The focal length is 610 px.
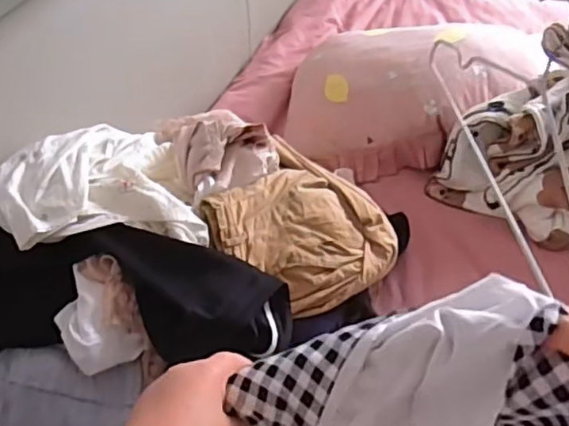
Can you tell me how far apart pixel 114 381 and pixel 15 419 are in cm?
13.2

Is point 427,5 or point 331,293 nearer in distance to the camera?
point 331,293

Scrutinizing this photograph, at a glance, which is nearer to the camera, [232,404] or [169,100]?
[232,404]

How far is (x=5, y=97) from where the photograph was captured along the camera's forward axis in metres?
1.016

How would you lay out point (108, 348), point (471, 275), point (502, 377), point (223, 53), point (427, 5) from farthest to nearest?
point (427, 5)
point (223, 53)
point (471, 275)
point (108, 348)
point (502, 377)

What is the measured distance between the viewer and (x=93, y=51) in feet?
3.920

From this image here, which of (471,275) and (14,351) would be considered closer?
(14,351)

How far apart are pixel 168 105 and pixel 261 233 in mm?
591

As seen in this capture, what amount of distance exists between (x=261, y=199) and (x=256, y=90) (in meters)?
0.600

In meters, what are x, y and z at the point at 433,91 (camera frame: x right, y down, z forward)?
(0.303, -0.251, 1.237)

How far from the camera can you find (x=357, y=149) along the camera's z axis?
50.69 inches

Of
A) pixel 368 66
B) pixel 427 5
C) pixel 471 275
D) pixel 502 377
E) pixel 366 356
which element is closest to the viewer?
pixel 502 377

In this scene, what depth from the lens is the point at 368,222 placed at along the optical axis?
978 mm

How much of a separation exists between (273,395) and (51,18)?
36.13 inches

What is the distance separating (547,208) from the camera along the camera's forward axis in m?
1.114

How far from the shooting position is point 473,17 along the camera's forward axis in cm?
176.8

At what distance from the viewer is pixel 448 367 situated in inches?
16.85

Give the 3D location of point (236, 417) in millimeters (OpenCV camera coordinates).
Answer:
(-38, 154, 484)

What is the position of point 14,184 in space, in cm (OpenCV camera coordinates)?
(-39.0, -4.2, 85.9)

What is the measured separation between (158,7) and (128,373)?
84.7 centimetres

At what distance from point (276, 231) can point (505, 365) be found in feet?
1.763

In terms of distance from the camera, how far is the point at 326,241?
92.4cm

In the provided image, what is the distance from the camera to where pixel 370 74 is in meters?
1.300
